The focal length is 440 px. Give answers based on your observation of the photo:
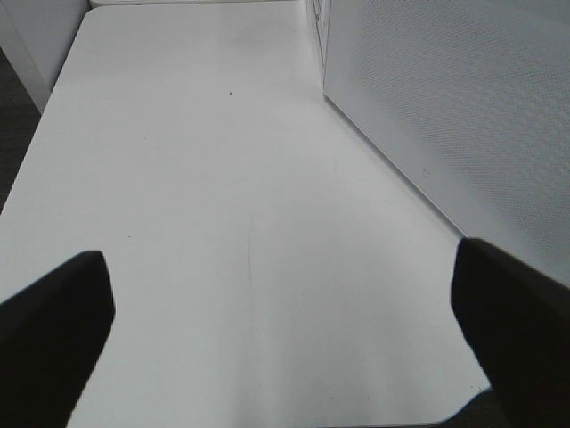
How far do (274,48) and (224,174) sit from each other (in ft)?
0.80

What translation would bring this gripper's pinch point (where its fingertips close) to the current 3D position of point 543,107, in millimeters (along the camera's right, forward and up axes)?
(167, 165, 88)

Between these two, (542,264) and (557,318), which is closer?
(557,318)

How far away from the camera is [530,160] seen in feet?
1.02

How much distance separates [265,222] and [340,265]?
8.7 centimetres

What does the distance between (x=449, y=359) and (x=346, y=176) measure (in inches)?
8.10

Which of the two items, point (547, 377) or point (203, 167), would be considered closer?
point (547, 377)

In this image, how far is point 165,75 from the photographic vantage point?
598mm

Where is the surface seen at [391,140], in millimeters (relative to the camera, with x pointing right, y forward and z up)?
(112, 456, 56)

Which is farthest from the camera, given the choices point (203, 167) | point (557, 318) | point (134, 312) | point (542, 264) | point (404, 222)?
point (203, 167)

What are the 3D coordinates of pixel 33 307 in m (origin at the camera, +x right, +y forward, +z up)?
(-0.050, 0.089, -0.022)

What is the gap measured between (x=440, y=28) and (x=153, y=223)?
31.3 centimetres

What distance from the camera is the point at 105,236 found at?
17.12 inches

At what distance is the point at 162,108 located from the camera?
0.56m

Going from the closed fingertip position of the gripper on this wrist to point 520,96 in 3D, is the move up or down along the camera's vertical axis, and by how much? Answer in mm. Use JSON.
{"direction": "up", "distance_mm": 97}

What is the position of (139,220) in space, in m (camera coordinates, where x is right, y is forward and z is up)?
(-0.146, 0.446, -0.026)

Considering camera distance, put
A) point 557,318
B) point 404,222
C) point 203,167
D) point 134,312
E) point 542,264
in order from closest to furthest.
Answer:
point 557,318 → point 542,264 → point 134,312 → point 404,222 → point 203,167

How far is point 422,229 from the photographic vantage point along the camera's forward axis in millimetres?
432

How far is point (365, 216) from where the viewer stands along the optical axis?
44.3 centimetres

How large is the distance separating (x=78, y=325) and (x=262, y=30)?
62.1 cm

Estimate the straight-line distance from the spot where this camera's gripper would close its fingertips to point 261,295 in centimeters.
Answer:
27.8

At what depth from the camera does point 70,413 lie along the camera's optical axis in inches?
4.01

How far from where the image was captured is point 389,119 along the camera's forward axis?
44.3cm

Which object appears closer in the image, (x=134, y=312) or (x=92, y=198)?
(x=134, y=312)

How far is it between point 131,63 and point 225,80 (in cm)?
14.1

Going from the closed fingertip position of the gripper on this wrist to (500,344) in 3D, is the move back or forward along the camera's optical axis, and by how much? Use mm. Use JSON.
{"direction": "back", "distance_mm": 19}

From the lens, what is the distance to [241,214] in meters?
0.45
